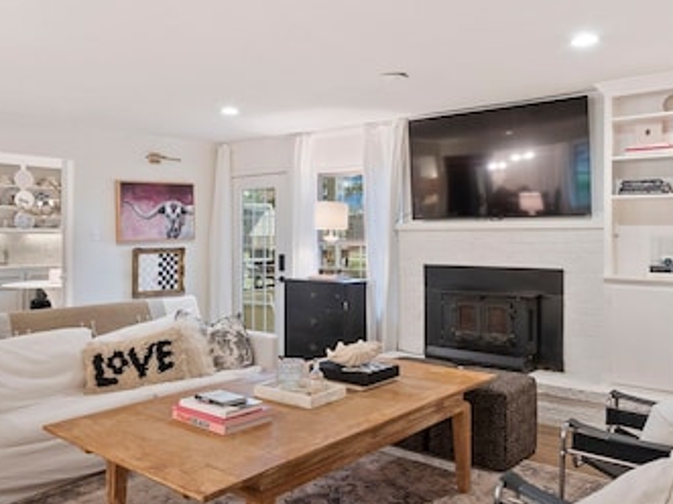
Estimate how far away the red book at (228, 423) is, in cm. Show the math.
Endpoints: (172, 417), (270, 419)
Actual size ≈ 39.5 cm
Apparent size = sqrt((270 - 172)^2 + (419 - 417)^2) = 98 px
Focal length ≈ 610 px
Distance = focal length * actual size / apparent size = 610 * 39.5 / 98 = 245.9 cm
